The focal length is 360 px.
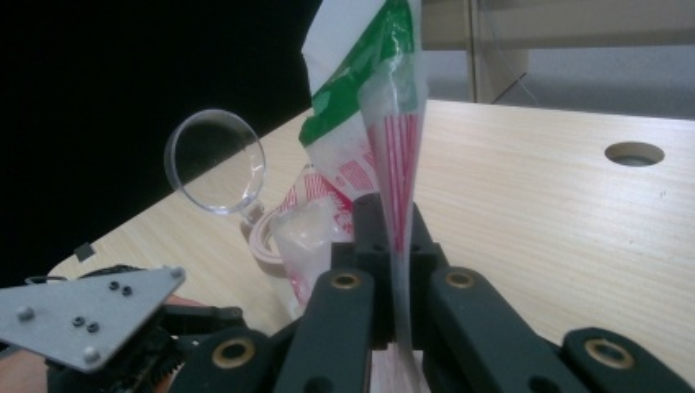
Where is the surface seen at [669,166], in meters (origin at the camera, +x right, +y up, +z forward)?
(0.313, 0.029, 0.343)

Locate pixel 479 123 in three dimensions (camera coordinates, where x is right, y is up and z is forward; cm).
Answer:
(18.7, 10.3, 50.2)

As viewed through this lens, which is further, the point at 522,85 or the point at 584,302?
the point at 522,85

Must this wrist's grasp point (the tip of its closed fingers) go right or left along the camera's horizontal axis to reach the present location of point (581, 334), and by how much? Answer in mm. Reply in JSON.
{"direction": "right", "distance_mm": 29}

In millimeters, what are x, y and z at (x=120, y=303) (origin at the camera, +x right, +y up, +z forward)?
(-112, -54, 176)

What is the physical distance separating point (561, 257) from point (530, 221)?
4.9 cm

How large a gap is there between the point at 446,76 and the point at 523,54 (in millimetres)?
407

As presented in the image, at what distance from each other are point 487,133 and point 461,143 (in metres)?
0.039

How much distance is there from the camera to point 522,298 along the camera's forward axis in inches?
10.82

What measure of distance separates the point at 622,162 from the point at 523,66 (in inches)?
68.17

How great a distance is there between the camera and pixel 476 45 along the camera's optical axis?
154.6 centimetres

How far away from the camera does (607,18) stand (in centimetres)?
121.7

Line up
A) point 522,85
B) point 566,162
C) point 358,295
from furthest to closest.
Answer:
point 522,85
point 566,162
point 358,295

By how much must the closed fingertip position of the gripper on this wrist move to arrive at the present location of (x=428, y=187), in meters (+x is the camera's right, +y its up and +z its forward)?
(0.087, 0.017, 0.305)

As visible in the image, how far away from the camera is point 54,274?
483 millimetres

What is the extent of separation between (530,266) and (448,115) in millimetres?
307

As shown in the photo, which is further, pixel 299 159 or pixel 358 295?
pixel 299 159

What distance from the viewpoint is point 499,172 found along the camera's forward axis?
0.403 metres

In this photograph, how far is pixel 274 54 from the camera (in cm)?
79.4

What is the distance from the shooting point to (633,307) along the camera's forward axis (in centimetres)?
24.7

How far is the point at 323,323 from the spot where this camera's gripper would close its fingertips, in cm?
5.7

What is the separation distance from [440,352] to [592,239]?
300 millimetres

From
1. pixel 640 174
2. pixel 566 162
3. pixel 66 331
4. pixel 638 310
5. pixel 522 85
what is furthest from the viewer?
pixel 522 85

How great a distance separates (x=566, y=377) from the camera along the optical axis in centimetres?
4.7

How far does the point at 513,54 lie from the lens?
1.743 meters

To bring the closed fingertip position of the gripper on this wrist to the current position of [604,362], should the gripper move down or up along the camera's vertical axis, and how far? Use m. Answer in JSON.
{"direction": "down", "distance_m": 0.018}

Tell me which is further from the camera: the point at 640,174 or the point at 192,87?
the point at 192,87
